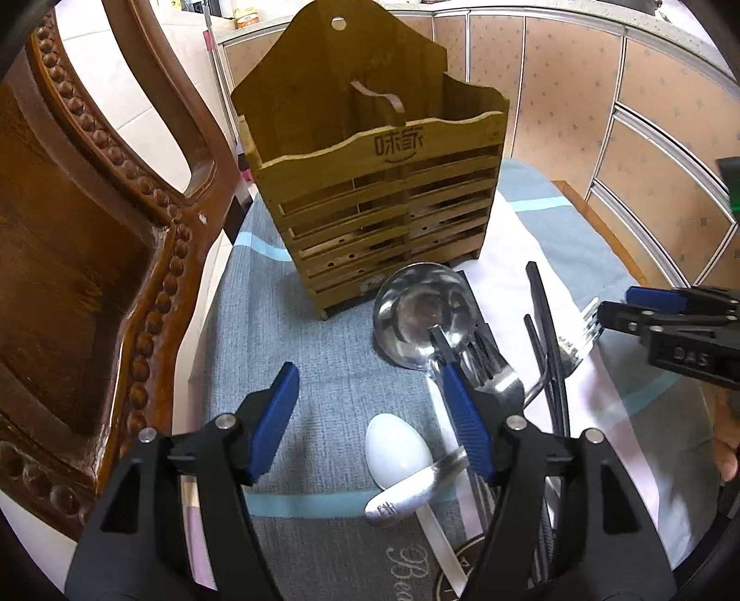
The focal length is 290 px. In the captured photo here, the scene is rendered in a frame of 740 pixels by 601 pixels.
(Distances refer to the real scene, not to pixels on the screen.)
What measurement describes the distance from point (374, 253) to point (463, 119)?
0.375 feet

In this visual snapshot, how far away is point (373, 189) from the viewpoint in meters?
0.143

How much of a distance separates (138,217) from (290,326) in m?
0.136

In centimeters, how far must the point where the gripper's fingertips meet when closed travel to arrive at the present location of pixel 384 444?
5.9

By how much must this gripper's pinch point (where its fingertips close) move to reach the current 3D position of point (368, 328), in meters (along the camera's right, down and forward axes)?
(-0.001, -0.010, 0.075)

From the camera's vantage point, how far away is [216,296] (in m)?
0.214

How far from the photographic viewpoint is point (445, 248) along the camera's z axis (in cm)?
21.0

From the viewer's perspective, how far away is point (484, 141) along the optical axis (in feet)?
0.466

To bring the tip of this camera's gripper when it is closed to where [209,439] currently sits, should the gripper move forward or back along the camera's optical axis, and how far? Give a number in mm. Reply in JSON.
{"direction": "back", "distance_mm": 66}

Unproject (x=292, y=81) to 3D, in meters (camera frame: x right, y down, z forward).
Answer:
(-0.046, -0.127, 0.130)

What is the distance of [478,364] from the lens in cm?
16.6

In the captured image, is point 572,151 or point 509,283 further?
point 572,151

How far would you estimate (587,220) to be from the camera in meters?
0.254

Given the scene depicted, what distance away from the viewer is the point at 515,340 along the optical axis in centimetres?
18.2

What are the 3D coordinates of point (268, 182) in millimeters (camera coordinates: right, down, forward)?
(-47, -51, 117)

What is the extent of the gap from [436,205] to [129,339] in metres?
0.194

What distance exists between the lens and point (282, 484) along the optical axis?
0.140 meters

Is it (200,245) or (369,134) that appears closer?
(369,134)

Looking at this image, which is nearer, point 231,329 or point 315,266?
point 315,266

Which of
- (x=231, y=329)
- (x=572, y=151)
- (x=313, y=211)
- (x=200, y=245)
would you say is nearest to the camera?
(x=313, y=211)

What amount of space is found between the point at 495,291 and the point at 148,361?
0.770 feet

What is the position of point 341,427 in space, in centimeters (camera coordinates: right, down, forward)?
(-1.8, 8.4, 16.4)

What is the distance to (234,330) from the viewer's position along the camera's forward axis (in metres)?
0.201

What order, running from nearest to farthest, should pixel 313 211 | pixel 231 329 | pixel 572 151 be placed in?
1. pixel 313 211
2. pixel 231 329
3. pixel 572 151

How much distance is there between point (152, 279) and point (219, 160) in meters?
0.141

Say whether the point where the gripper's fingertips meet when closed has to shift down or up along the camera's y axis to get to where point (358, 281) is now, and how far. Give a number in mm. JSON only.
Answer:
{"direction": "up", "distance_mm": 44}

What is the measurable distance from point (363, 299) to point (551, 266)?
6.52 inches
